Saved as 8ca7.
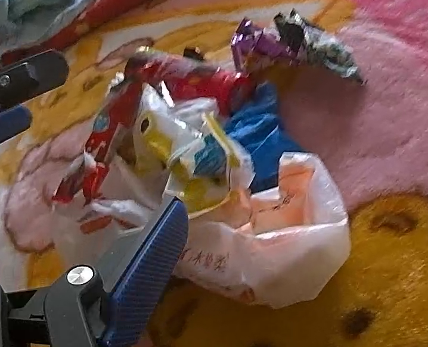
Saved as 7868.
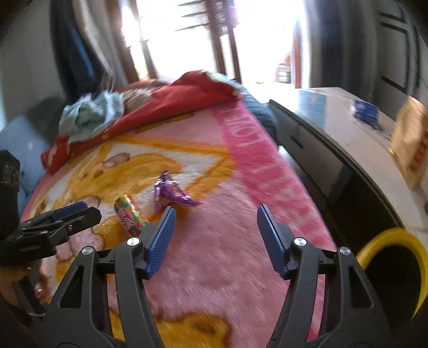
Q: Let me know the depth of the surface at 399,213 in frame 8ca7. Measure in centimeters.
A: Somewhere near 16.4 cm.
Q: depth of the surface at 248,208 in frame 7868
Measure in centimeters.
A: About 18.9 cm.
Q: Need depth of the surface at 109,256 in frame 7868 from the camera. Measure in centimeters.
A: It's 6.4 cm away.
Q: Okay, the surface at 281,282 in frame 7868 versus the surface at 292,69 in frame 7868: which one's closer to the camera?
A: The surface at 281,282 in frame 7868 is nearer the lens.
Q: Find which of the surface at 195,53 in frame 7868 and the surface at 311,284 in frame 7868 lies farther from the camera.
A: The surface at 195,53 in frame 7868 sits farther back.
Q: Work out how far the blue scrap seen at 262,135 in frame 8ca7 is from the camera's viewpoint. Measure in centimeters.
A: 20.0 cm or so.
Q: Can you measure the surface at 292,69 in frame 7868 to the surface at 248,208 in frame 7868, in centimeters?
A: About 194.0 cm apart.
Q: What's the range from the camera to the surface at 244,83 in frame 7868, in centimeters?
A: 234.2 cm.
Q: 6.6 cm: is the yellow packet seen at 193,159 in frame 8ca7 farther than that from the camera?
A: yes
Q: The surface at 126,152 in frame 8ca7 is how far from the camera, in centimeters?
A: Estimated at 20.8 cm.
